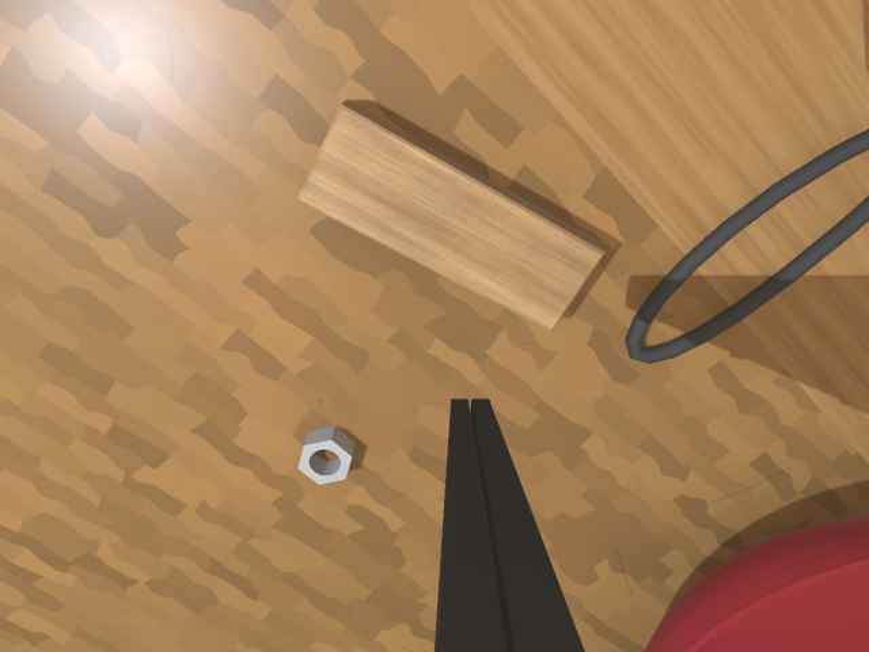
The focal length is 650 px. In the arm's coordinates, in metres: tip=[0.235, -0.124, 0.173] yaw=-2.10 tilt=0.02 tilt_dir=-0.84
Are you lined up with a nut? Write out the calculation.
Nut: pixel (323, 466)
Going straight down, the gripper lands at: (451, 277)
Error right in the picture ≈ -0.048 m
Error up in the picture ≈ -0.086 m
Picture right, in the arm's axes = (cos(yaw), sin(yaw)) = (cos(-2.10), sin(-2.10)) = (-0.505, -0.863)
Picture up, in the arm's axes = (-sin(yaw), cos(yaw)) = (0.863, -0.505)
Move = error right × picture right + error up × picture up = -0.048 × (-0.505, -0.863) + (-0.086) × (0.863, -0.505) = (-0.050, 0.085) m
Goal = tip + move = (0.235, -0.124) + (-0.050, 0.085) = (0.185, -0.039) m
Length of the move = √((-0.050)² + 0.085²) = 0.099 m
Lined up (within 0.02 m)? 0.099 ≥ 0.02, so no
